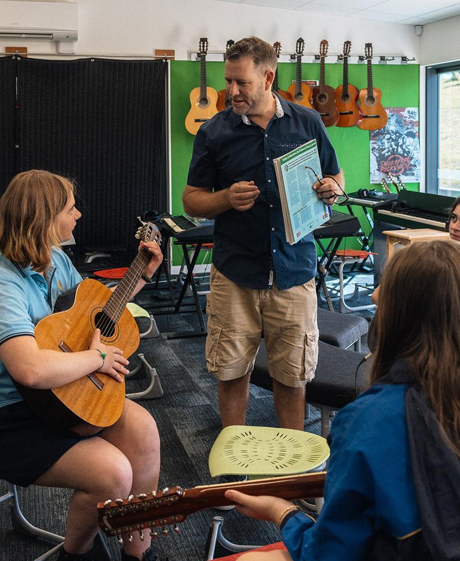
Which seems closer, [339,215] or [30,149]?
[339,215]

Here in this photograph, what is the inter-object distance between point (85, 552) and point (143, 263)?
2.99 ft

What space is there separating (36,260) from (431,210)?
3988mm

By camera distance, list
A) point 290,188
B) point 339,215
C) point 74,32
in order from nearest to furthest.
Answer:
point 290,188 < point 339,215 < point 74,32

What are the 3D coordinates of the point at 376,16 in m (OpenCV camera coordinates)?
(1.58, -2.85, 6.69)

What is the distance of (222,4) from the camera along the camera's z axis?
6.29 metres

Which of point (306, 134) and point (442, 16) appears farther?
point (442, 16)

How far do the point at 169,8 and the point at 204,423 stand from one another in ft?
15.2

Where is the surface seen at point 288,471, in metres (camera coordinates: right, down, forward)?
(0.14, 0.46, 1.51)

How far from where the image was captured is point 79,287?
1843mm

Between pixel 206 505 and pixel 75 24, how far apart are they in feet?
18.3

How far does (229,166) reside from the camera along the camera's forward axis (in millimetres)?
2277

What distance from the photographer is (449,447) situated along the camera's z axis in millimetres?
920

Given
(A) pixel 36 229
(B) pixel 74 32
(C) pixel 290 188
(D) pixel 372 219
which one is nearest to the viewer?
(A) pixel 36 229

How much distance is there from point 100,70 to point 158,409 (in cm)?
389

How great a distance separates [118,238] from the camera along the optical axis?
6.14 m

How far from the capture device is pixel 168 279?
5219mm

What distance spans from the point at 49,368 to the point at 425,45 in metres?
6.69

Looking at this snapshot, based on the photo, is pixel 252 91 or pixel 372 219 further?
pixel 372 219

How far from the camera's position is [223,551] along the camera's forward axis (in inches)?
80.0

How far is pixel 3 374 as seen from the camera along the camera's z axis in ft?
5.41

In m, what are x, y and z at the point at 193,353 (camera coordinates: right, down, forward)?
(-0.25, 0.49, 4.17)

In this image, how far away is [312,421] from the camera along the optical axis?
9.90ft
